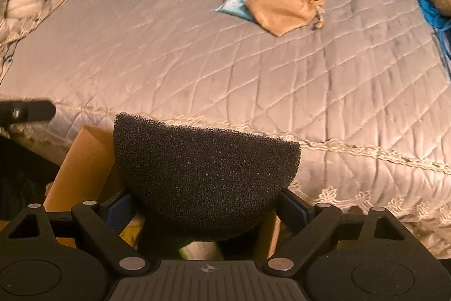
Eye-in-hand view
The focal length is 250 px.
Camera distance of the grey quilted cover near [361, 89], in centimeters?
around 28.2cm
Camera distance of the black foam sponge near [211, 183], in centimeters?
around 12.7cm
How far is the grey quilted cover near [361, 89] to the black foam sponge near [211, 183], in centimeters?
around 26.4cm
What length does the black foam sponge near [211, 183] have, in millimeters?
around 85mm
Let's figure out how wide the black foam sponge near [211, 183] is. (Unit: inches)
around 2.3in
